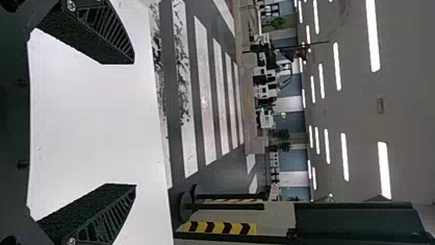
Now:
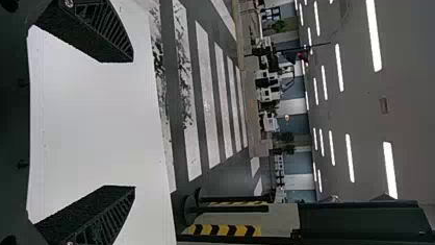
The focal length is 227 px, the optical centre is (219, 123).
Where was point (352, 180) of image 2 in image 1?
[346, 179]
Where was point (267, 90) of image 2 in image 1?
[265, 87]
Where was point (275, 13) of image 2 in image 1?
[274, 9]
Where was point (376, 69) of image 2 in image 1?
[373, 69]
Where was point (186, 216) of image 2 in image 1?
[182, 212]
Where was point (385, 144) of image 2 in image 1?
[380, 144]
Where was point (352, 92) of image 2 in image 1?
[349, 91]
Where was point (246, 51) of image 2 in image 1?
[244, 48]
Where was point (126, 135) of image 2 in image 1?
[124, 135]
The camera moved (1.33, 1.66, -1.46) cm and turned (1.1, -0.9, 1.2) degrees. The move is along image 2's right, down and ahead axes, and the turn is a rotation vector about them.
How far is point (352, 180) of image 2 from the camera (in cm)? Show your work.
In image 1: (346, 179)
Lens distortion: small
With the camera's turn undone = (346, 179) rotated by (-1.1, 0.9, -1.2) degrees = (353, 181)
Disparity in x = 353 − 352 = 1 px, too small to triangulate
Depth ≈ 583.3 cm
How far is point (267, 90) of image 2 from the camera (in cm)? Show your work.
In image 1: (265, 87)
Lens distortion: small
With the camera's turn undone = (265, 87) rotated by (-1.1, 0.9, -1.2) degrees = (268, 90)
Disparity in x = 268 − 267 = 1 px, too small to triangulate
Depth ≈ 918.1 cm
